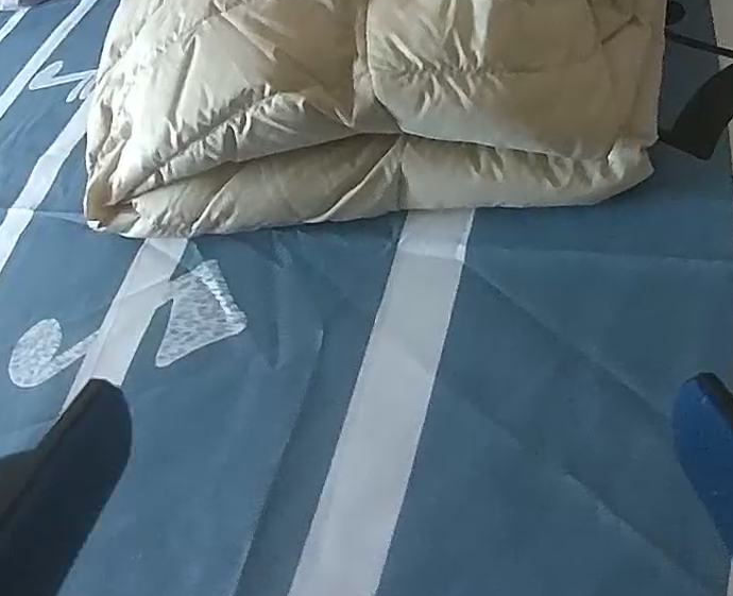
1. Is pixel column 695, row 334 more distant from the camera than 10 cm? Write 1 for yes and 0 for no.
1
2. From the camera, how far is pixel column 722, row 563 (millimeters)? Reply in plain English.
The camera sees pixel column 722, row 563 at a depth of 154 mm.
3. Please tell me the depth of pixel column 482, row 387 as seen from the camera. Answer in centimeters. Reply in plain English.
Pixel column 482, row 387 lies at roughly 20.9 cm from the camera.
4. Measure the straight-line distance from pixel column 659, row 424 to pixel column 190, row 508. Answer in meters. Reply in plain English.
The distance separating pixel column 659, row 424 and pixel column 190, row 508 is roughly 0.158 m.
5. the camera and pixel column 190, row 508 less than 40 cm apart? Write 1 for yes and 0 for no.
1
